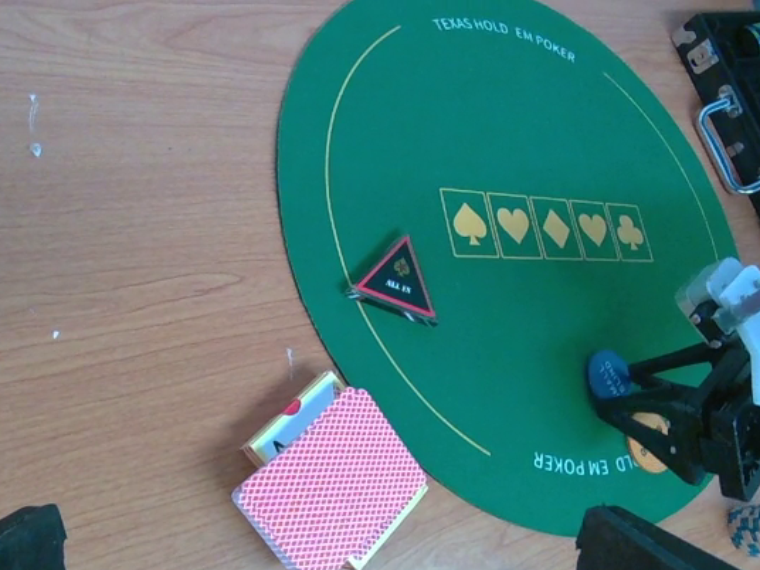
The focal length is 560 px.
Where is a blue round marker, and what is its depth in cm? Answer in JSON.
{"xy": [607, 367], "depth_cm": 42.6}
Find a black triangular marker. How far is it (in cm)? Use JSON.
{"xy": [393, 282], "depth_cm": 36.2}
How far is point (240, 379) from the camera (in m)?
0.318
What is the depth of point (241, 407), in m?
0.314
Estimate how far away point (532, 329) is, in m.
0.415
